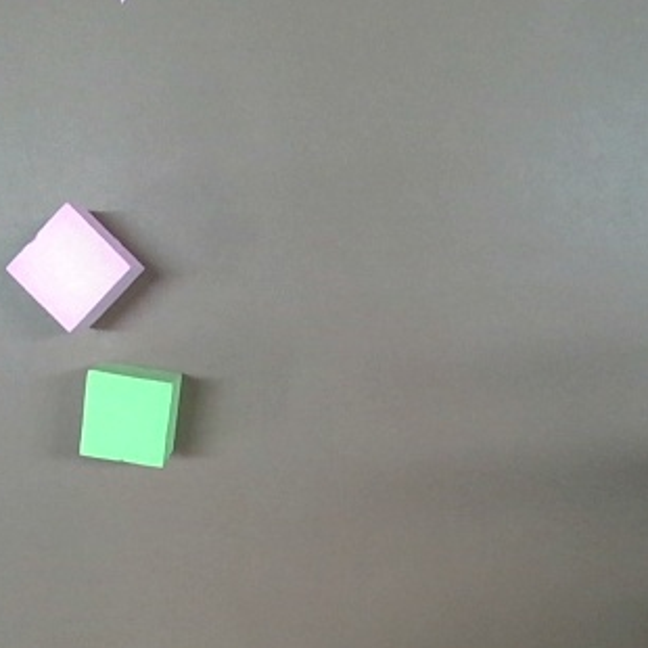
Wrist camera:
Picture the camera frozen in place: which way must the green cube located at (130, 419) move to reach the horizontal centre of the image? right
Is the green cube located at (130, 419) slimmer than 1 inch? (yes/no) no
